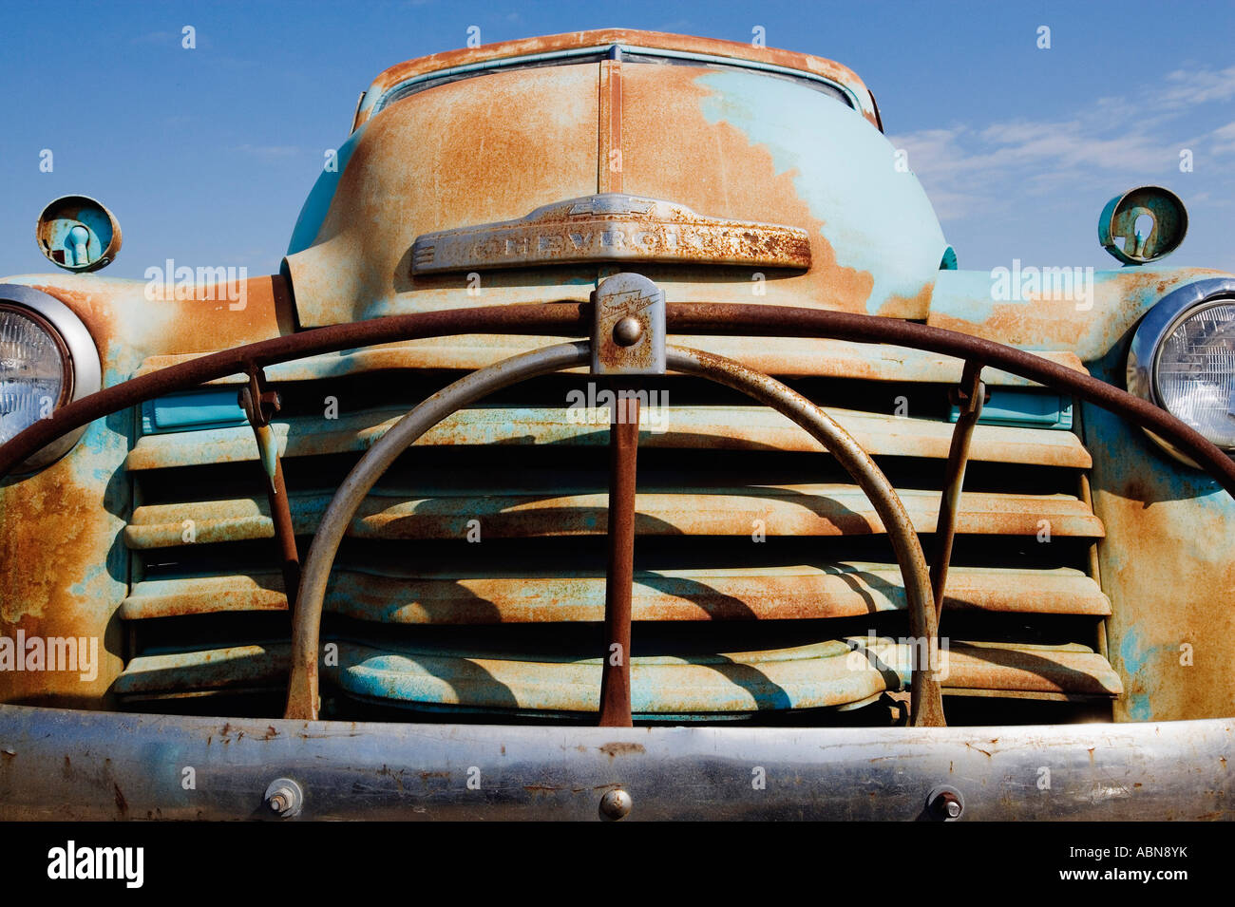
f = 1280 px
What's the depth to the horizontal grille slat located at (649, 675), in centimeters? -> around 160cm
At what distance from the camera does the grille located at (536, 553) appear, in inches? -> around 67in
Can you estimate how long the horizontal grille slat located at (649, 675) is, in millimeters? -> around 1270mm
